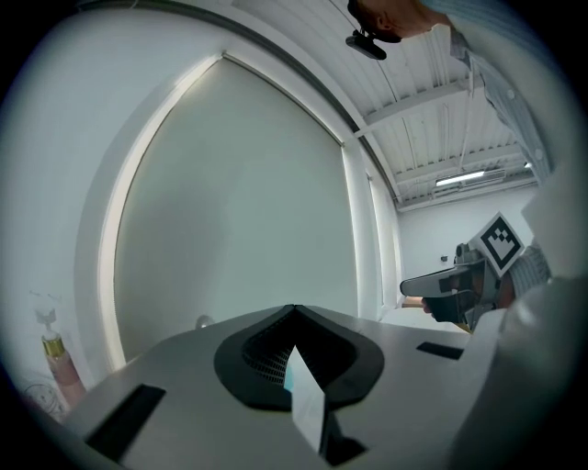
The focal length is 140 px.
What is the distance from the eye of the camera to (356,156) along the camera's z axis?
151.5 cm

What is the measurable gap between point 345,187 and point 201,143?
138.2 centimetres

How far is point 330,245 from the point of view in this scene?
100.2 centimetres

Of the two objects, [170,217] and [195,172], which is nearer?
[170,217]

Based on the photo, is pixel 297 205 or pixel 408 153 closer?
pixel 297 205

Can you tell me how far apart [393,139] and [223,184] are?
2732 mm

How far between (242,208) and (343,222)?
0.937m

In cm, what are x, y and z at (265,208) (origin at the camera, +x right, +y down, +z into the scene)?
(-14.3, -12.9, 64.6)

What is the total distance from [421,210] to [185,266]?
5314 mm

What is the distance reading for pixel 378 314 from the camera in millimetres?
1167

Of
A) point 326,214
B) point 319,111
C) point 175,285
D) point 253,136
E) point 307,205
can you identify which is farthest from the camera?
point 319,111

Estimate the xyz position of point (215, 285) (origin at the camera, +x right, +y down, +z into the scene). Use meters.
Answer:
(-0.281, 0.178, 0.435)

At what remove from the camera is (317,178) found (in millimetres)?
1042

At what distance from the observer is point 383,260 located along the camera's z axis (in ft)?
6.717

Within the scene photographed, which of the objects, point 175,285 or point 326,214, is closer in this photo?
point 175,285

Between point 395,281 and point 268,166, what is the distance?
2.403m

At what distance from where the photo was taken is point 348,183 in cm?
151.1

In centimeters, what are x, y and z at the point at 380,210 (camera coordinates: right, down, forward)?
(151.7, -44.4, 220.4)

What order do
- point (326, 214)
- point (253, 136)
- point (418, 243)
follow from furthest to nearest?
point (418, 243) → point (326, 214) → point (253, 136)

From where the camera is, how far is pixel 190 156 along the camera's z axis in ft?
1.403

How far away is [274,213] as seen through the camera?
68.1 centimetres

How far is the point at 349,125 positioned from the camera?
1540 mm

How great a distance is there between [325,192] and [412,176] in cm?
290.3
